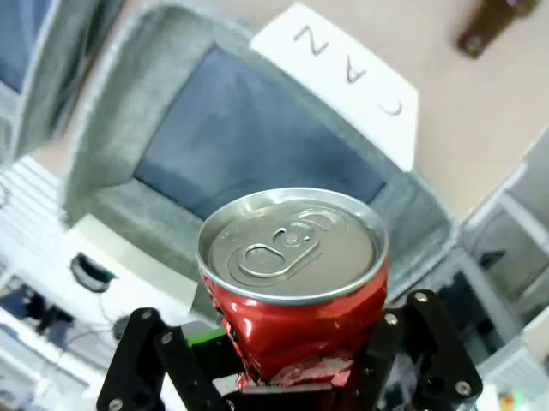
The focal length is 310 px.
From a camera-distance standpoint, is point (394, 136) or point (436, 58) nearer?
point (394, 136)

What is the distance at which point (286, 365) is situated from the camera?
101 millimetres

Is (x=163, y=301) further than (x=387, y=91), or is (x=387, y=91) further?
(x=163, y=301)

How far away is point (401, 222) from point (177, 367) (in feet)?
0.855

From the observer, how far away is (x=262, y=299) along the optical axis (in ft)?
0.318

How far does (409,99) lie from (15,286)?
894mm

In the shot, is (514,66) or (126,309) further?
(126,309)

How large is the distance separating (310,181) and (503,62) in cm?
25.3

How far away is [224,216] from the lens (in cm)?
14.1

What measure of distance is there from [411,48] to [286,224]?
0.227 metres

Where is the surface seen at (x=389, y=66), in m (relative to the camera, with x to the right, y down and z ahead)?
(0.107, -0.134, 0.254)

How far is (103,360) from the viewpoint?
657 mm

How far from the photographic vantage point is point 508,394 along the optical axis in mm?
946

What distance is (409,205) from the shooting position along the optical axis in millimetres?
290

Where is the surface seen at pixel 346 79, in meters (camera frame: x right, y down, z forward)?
(0.048, -0.087, 0.188)

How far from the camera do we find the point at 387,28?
0.776ft

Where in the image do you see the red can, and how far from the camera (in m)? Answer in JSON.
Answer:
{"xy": [296, 283], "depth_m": 0.103}

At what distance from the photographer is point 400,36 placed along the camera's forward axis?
0.239 m
